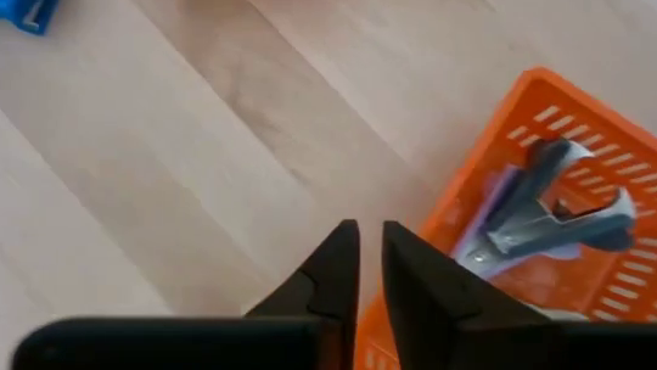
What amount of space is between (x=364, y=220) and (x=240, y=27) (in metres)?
0.124

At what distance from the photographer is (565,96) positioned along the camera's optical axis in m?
0.151

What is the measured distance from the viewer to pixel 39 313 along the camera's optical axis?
0.208 m

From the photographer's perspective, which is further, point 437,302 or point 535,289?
point 535,289

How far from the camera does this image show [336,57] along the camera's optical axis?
0.210 m

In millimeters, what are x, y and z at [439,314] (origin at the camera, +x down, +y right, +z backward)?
(21, 18, -64)

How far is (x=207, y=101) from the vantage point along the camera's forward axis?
8.33 inches

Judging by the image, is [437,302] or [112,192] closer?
[437,302]

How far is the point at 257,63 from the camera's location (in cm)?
21.2

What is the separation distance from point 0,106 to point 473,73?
0.842 feet

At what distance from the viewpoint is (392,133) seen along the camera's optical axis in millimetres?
207

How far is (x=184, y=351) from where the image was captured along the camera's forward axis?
3.4 centimetres

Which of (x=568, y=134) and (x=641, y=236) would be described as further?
(x=641, y=236)

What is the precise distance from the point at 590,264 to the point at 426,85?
124 mm

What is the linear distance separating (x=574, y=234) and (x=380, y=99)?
0.110m

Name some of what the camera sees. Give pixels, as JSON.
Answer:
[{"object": "staple remover", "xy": [545, 208]}]

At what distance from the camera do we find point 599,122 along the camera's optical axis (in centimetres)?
15.3

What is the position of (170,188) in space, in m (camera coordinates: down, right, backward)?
(0.001, -0.083, -0.210)
